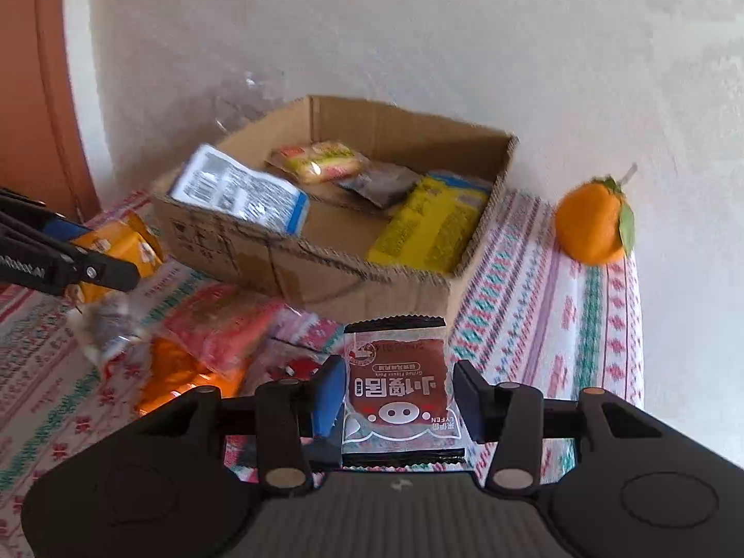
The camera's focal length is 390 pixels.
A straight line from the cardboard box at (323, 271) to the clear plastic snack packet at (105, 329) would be 18 cm long.
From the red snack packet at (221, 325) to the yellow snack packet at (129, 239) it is 8 cm.
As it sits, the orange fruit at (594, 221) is 8 cm tall.
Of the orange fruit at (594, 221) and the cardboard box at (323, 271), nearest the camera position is the cardboard box.
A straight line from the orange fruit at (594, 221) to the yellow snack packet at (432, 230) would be 16 cm long.
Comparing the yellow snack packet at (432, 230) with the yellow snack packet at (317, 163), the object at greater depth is the yellow snack packet at (317, 163).
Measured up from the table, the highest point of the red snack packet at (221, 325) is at 4 cm.
